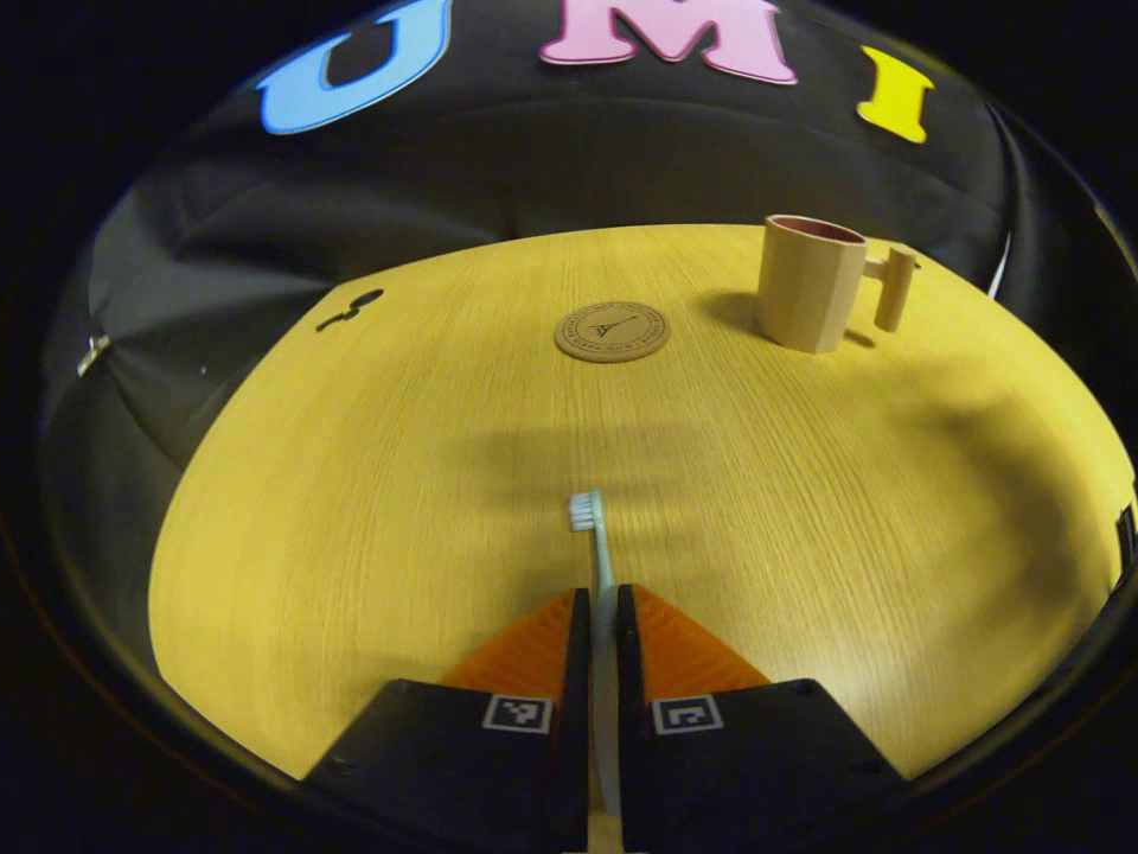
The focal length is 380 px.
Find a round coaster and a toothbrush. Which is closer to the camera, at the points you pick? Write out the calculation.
Round coaster: at (609, 330), depth ≈ 29.4 cm
Toothbrush: at (603, 618), depth ≈ 12.7 cm
Comparison: 12.7 < 29.4
Closer to the camera: toothbrush
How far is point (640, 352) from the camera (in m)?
0.268
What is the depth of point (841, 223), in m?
0.477
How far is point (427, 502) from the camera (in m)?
0.191
